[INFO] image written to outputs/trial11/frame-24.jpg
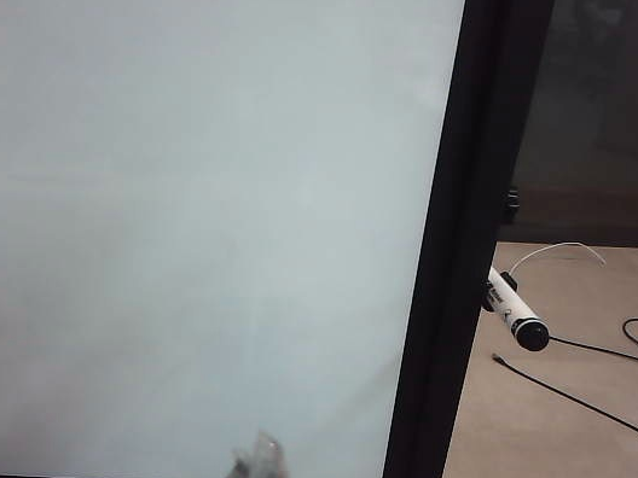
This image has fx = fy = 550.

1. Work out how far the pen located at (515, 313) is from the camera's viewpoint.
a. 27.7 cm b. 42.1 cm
a
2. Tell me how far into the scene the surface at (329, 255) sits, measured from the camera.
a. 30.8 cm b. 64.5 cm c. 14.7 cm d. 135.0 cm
a
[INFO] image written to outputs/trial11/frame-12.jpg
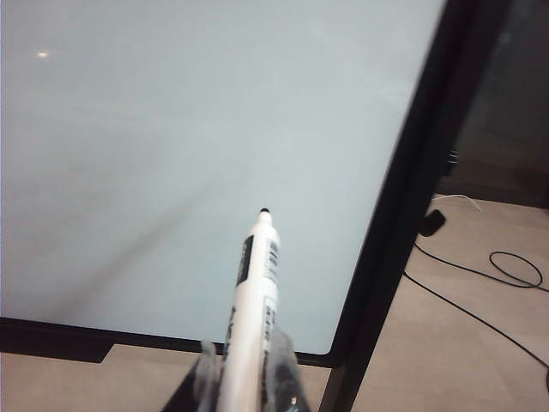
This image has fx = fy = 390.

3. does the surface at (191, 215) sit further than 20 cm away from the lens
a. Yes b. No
a
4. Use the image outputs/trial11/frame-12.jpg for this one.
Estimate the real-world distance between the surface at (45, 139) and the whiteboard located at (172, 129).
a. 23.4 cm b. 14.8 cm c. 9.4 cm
c
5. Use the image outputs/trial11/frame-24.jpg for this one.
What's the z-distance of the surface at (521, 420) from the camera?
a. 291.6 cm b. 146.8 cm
b
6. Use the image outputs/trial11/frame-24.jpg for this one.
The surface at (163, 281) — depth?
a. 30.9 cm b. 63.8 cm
a
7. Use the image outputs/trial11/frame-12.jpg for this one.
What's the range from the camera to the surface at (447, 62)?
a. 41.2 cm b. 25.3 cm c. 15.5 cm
b
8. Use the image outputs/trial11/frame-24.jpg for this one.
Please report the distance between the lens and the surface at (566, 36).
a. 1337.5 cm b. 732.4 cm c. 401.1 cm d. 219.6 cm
d
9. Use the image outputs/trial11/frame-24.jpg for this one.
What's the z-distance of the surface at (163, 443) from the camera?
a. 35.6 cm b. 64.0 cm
a
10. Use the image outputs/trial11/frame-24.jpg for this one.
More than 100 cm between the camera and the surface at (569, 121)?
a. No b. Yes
b
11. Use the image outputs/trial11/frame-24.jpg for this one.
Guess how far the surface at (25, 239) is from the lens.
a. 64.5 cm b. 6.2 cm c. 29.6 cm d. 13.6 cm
c
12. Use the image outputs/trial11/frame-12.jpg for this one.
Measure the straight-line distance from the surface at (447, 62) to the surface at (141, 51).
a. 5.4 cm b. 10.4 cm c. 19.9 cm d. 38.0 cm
c
